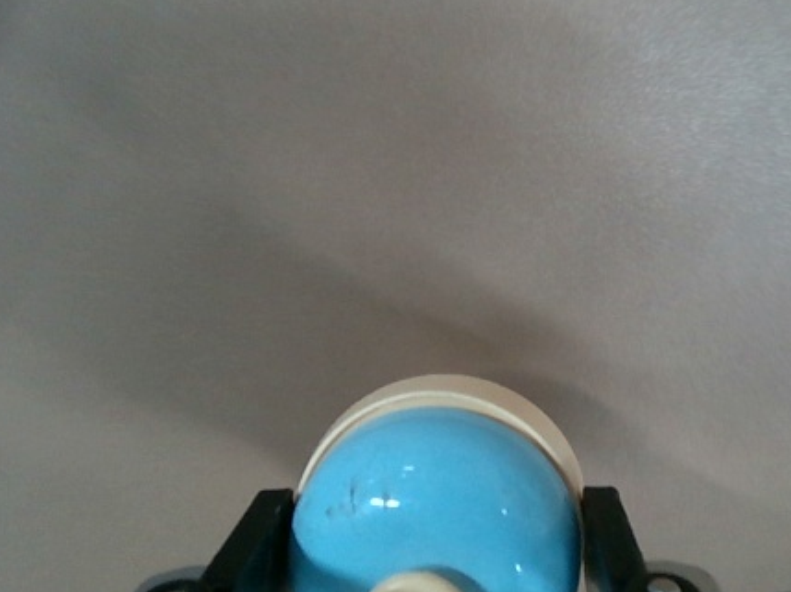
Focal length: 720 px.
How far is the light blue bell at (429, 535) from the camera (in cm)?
13.7
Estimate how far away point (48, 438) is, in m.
0.203
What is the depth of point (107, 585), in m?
0.215
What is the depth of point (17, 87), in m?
0.177
